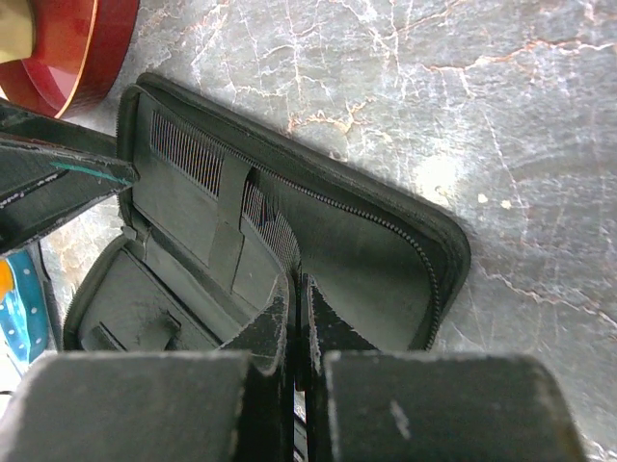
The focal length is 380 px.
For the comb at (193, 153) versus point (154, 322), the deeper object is point (154, 322).
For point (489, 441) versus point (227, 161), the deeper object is point (227, 161).
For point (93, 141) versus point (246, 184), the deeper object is point (93, 141).
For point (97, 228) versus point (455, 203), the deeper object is point (97, 228).
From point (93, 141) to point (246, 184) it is 13 centimetres.
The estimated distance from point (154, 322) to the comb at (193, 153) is 11 centimetres.
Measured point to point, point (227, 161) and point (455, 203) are 11 centimetres apart.
